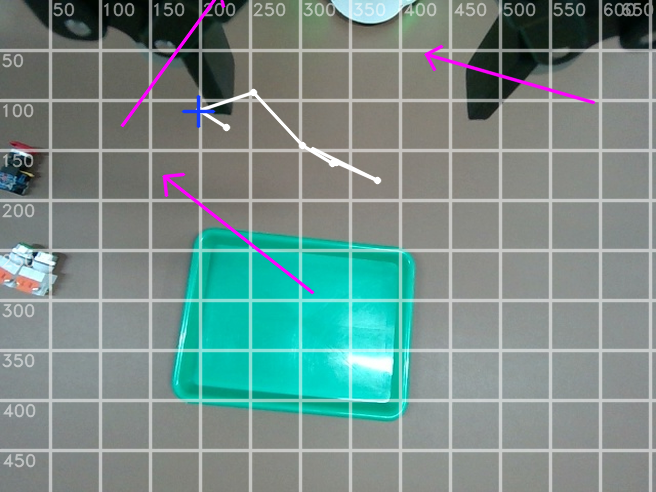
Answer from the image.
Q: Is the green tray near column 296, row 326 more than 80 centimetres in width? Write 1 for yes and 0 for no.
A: 0
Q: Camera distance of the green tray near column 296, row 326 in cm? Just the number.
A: 60.7
